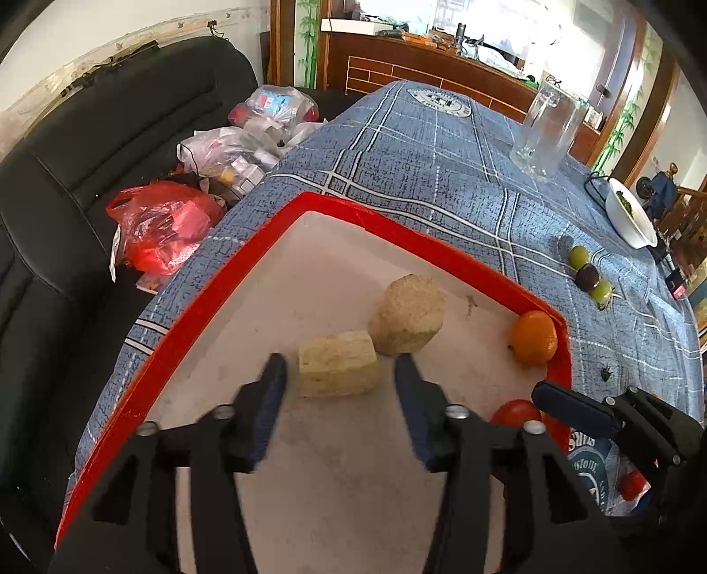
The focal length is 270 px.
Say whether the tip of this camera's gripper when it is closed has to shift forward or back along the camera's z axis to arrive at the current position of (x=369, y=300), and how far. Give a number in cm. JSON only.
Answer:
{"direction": "forward", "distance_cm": 2.5}

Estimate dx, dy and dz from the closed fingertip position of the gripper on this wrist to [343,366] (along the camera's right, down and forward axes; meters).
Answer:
(0.002, -0.003, -0.022)

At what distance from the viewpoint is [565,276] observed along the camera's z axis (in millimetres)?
199

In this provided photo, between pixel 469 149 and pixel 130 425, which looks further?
pixel 469 149

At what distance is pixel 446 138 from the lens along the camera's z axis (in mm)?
309

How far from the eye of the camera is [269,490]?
0.09 meters

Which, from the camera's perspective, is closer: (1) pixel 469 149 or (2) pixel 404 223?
(2) pixel 404 223

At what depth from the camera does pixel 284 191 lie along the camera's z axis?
19.0cm

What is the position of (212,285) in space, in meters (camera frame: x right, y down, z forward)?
(-0.060, -0.002, 0.118)

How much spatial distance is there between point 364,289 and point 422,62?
1.05 meters

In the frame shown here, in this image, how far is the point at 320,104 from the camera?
32.69 inches

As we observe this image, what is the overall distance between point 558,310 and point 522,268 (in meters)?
0.05

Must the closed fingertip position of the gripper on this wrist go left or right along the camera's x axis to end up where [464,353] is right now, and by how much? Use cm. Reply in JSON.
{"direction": "right", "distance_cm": 7.3}

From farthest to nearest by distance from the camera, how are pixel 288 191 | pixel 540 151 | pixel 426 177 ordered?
1. pixel 540 151
2. pixel 426 177
3. pixel 288 191

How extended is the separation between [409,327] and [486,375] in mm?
67

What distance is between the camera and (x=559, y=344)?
0.434 ft

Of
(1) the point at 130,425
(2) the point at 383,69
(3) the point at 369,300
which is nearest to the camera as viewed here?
(1) the point at 130,425

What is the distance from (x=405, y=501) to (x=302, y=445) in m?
0.06

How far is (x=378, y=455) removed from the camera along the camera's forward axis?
11.1 centimetres

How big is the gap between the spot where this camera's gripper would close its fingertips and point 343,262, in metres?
0.06

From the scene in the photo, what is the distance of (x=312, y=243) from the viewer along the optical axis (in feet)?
0.55

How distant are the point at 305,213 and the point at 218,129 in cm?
60.9

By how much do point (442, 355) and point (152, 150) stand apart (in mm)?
858

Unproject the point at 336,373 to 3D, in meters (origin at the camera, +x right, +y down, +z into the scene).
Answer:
(-0.002, 0.035, 0.108)

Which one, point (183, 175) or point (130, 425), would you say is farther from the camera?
point (183, 175)

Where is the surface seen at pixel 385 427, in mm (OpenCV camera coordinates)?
(22, 67, 119)

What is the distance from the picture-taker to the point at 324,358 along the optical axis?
109 millimetres
